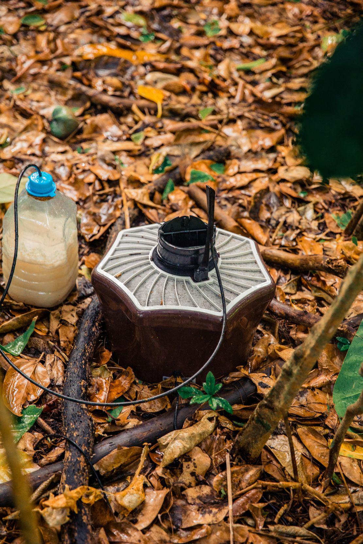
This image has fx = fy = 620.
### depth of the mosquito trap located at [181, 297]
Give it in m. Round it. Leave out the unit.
1.13

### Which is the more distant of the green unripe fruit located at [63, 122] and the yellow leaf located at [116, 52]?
yellow leaf

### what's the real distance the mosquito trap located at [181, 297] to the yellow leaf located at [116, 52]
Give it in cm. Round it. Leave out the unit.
132

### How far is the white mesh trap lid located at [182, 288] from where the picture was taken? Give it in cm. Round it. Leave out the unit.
114

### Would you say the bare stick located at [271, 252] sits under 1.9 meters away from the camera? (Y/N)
Y

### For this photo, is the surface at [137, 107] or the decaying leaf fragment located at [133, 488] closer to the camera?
decaying leaf fragment located at [133, 488]

